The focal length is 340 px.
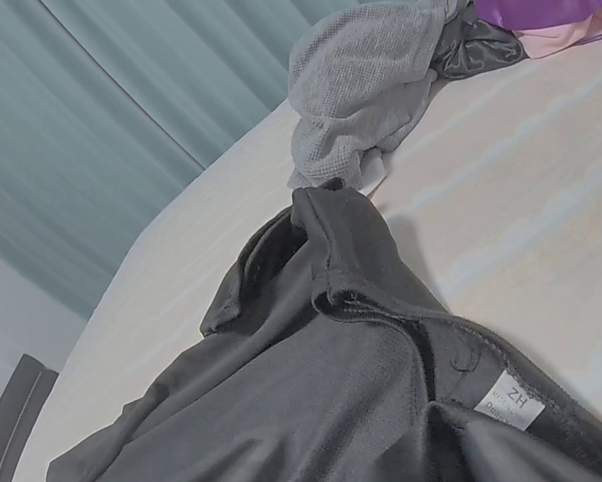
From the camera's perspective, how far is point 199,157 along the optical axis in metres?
1.603

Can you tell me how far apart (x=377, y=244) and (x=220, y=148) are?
153.4 centimetres

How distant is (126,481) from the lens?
0.715ft

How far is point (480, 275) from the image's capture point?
146 mm

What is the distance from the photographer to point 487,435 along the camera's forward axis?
0.075 meters

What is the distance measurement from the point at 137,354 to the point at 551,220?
19.07 inches

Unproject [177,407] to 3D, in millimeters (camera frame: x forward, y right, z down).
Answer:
(249, -100, 128)

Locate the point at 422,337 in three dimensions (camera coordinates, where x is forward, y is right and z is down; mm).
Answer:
(136, 52, 42)

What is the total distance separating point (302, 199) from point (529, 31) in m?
0.266

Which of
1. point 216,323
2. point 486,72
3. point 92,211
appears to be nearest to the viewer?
point 216,323

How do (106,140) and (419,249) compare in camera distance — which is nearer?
(419,249)

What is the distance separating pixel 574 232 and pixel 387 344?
0.102m

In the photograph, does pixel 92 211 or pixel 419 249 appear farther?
pixel 92 211

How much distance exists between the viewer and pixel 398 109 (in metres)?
0.307

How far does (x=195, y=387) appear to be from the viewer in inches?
9.55

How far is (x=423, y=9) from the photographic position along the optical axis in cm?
31.1

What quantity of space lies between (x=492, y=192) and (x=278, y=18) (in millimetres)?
1382

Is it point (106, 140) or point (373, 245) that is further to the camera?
point (106, 140)

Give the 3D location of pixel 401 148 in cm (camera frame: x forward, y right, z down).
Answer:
(29.4, 8.9, -8.5)

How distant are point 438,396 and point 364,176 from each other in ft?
0.634

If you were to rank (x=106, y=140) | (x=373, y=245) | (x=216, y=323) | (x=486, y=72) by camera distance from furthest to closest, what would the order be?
(x=106, y=140) → (x=486, y=72) → (x=216, y=323) → (x=373, y=245)

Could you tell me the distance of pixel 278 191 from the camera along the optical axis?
448 millimetres

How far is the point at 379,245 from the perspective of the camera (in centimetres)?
15.5
